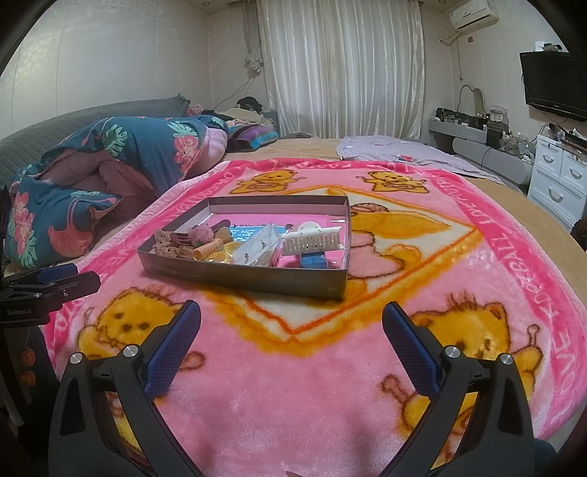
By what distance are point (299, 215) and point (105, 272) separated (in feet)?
1.270

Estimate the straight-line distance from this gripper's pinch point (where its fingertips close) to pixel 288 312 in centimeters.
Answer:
9.9

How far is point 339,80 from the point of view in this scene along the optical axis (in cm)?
213.6

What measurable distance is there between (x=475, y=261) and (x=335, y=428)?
302mm

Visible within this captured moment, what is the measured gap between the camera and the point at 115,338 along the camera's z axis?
0.596 ft

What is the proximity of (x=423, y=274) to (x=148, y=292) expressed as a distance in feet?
1.183

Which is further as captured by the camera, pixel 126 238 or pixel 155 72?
pixel 155 72

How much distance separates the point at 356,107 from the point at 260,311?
2.792 metres

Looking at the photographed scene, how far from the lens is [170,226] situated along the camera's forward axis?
0.361 meters

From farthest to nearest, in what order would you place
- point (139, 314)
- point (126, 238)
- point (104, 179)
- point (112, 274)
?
point (104, 179) → point (126, 238) → point (112, 274) → point (139, 314)

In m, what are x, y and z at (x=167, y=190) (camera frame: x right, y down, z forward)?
(-0.366, -0.148, 0.583)

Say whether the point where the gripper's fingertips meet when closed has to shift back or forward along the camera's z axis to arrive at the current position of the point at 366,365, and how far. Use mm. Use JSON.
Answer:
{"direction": "forward", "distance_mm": 29}

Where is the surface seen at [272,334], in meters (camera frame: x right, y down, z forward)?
(-0.017, 0.086, 0.196)

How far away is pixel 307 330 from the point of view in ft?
0.651

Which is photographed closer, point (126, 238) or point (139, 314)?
point (139, 314)

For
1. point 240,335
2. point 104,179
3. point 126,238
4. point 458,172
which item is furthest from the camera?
point 458,172

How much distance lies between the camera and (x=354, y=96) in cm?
221.9

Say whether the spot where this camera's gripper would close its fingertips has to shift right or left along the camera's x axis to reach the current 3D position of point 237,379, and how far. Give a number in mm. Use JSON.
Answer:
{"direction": "left", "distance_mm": 45}

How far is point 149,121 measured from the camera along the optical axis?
0.531 metres

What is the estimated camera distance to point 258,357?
0.173m

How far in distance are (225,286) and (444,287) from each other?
267 mm

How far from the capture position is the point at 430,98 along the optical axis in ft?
6.706

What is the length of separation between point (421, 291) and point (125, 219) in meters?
0.766

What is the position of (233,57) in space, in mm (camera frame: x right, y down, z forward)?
(-753, -2391, 2139)

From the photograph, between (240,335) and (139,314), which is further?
(139,314)

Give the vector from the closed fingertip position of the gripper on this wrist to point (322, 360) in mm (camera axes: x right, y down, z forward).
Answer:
(25, 63, 38)

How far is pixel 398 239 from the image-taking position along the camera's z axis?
1.068 ft
